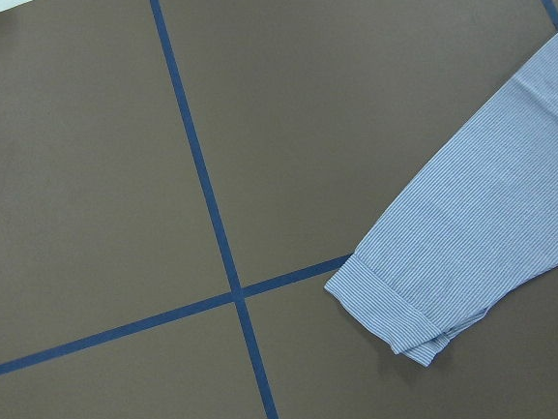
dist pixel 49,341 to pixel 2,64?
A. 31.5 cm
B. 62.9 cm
A
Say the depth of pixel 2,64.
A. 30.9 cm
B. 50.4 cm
B
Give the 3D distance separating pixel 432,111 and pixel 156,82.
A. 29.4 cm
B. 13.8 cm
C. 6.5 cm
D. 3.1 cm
A
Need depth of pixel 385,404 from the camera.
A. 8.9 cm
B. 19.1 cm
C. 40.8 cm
C
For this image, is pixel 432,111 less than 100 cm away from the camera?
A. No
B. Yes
B
